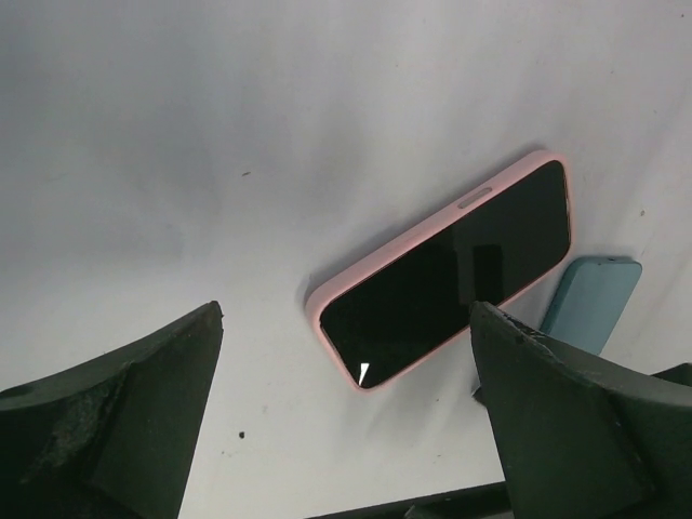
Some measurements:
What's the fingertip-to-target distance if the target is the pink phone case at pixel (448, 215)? roughly 80 millimetres
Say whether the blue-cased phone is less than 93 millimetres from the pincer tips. no
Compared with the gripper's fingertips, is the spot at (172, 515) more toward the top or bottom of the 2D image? bottom
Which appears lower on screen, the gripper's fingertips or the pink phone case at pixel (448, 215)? the gripper's fingertips
